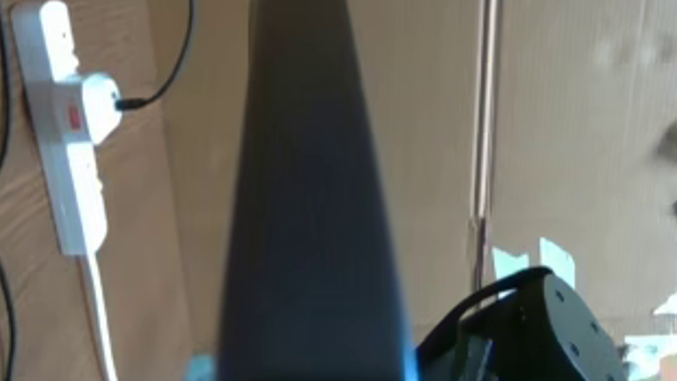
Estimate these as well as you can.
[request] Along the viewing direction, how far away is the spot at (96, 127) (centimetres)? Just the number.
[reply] 55.0
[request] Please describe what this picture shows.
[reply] The picture shows a large dark tapered object in the foreground before brown, cardboard-like surfaces, with a white power strip on the left and a black object with a curved cable at the lower right.
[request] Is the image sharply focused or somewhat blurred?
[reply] Somewhat blurred
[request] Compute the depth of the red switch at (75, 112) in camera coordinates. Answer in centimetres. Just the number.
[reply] 53.9
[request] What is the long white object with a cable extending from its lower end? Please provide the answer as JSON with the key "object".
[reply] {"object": "power strip"}
